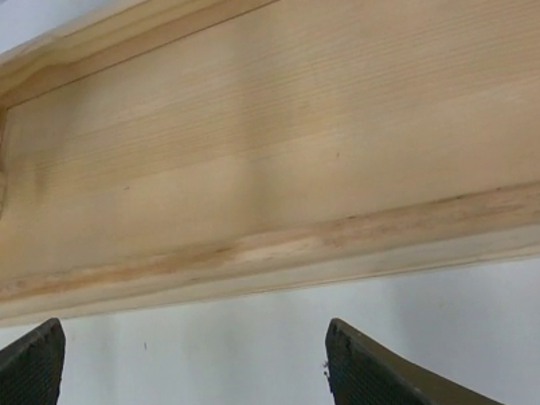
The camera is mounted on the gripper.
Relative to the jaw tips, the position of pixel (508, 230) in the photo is higher.
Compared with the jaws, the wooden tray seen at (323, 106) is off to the right.
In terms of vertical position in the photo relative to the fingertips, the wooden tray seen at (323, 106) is further up.
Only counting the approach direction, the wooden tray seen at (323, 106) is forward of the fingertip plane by 21cm.
